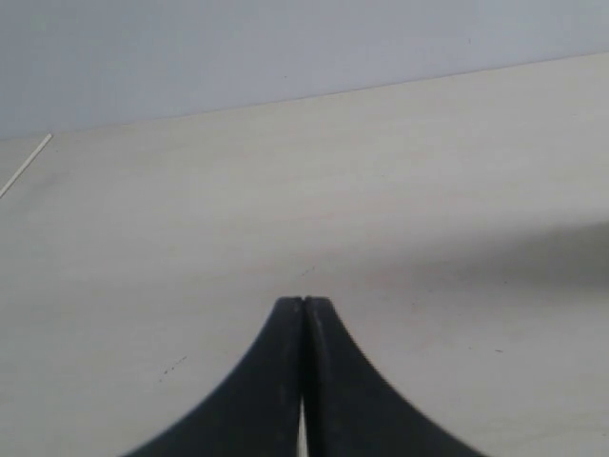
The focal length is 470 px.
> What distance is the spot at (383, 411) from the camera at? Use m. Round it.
It's 0.07 m away.
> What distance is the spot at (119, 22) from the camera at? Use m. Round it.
It's 0.59 m away.
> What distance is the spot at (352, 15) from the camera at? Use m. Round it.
It's 0.60 m away.
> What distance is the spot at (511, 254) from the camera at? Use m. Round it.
It's 0.36 m away.
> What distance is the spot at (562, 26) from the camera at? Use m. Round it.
It's 0.62 m away.
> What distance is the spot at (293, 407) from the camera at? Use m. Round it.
It's 0.07 m away.
